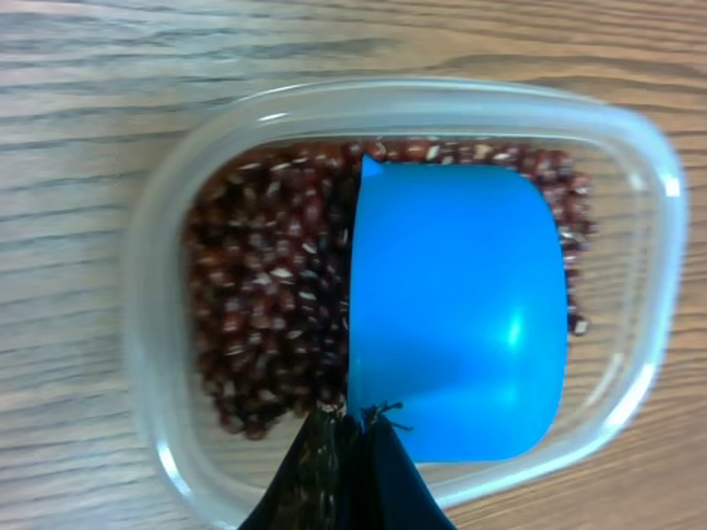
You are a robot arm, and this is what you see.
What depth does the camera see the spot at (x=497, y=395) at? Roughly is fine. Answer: Approximately 4 in.
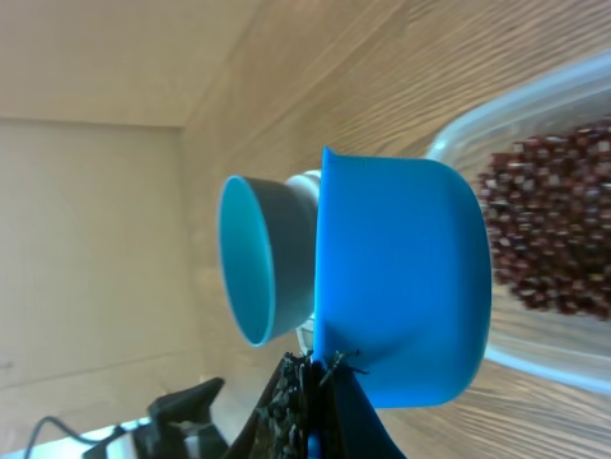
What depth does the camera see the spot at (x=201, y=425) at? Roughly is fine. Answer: Approximately 20 in.
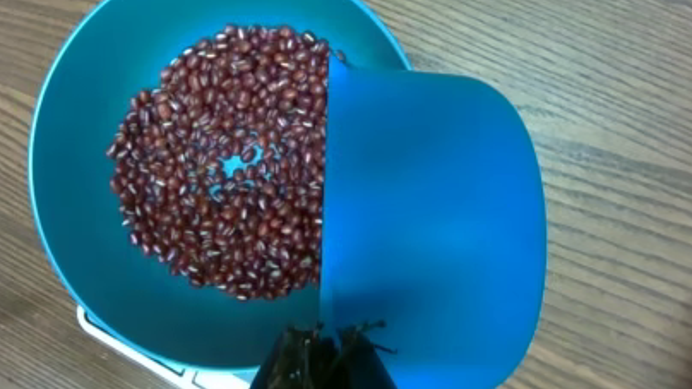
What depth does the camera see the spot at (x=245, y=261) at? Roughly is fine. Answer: Approximately 11 in.
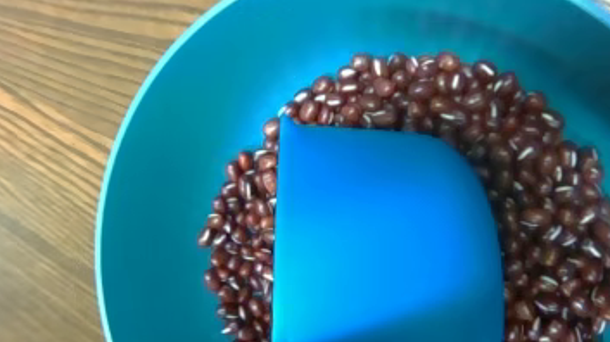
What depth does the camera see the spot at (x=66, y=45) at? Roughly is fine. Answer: Approximately 12 in.
